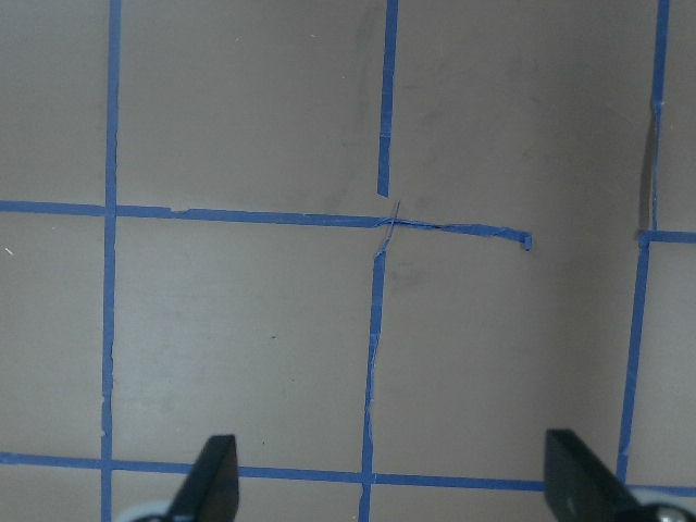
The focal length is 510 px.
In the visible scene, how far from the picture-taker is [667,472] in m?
0.468

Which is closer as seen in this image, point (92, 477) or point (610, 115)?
point (610, 115)

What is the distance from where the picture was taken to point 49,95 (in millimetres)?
444

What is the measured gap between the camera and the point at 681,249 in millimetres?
449

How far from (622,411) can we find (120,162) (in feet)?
1.668

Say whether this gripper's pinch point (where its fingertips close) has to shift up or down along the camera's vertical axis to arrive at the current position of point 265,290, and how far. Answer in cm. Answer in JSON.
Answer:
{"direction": "up", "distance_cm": 3.2}

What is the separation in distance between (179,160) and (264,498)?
32.2 cm

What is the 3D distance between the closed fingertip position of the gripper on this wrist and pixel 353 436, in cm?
32.4

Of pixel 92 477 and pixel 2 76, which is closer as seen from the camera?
pixel 2 76

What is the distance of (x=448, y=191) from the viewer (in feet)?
1.468

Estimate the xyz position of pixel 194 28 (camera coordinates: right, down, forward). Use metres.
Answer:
(-0.135, -0.203, 0.437)

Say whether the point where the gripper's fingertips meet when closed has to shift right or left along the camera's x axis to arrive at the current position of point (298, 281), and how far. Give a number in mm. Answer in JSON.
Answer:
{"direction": "left", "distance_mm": 58}

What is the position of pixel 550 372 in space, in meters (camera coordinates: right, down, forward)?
(0.184, 0.100, 0.461)

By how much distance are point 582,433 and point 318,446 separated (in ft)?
0.803

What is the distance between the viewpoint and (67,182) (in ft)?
1.477

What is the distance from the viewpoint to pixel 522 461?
0.468 metres

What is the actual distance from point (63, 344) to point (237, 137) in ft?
0.814

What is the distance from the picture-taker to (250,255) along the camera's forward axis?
45.4cm

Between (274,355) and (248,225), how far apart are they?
0.394 feet

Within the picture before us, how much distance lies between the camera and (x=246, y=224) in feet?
1.483

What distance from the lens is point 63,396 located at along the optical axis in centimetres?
46.7

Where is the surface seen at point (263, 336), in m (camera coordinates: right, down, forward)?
(-0.078, 0.067, 0.461)

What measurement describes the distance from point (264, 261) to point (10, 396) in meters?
0.271

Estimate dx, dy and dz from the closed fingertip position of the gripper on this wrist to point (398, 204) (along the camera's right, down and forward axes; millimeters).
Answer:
(31, -109, 289)
